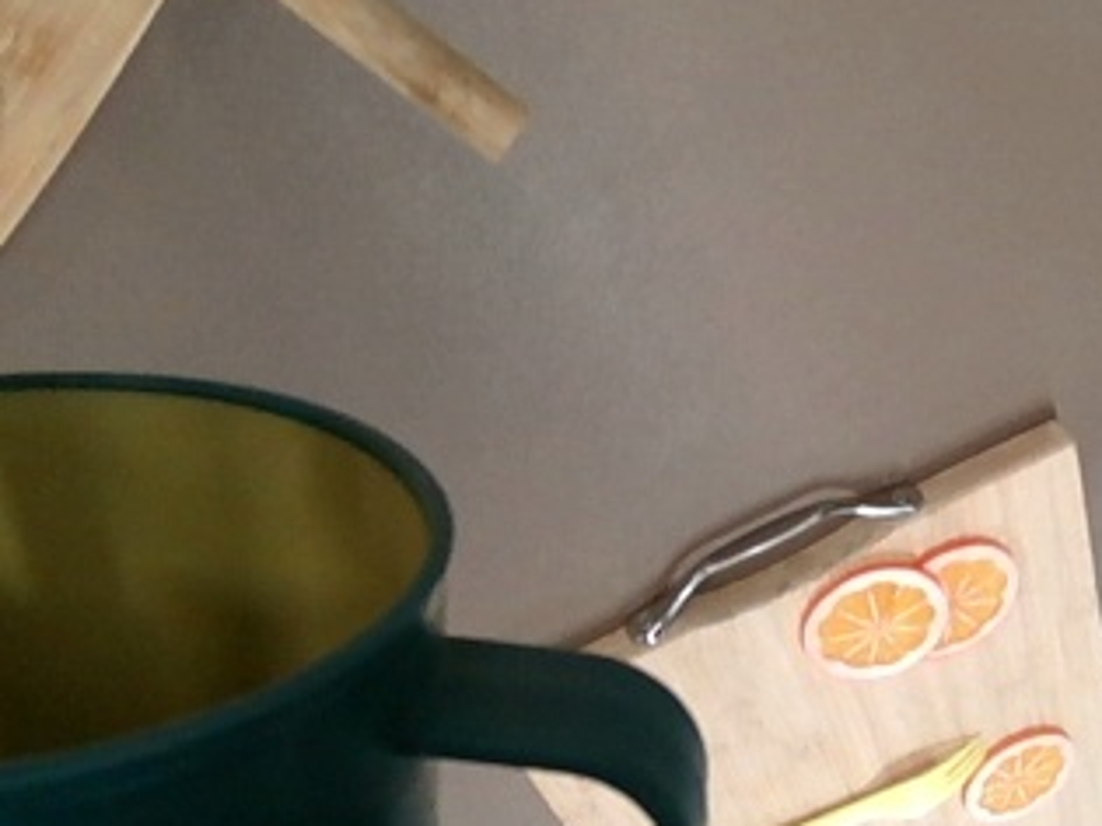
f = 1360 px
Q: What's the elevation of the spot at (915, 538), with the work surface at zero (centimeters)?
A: Its height is 1.6 centimetres.
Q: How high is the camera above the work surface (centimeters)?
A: The camera is at 35.2 centimetres.
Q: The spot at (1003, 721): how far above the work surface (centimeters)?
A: It's 1.6 centimetres up.
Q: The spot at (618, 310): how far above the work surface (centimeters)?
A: It's 0.0 centimetres up.
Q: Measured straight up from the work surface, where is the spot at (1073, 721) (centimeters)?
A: Its height is 1.6 centimetres.
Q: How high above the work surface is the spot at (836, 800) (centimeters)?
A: It's 1.5 centimetres up.
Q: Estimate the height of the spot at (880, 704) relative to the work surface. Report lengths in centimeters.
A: It's 1.6 centimetres up.
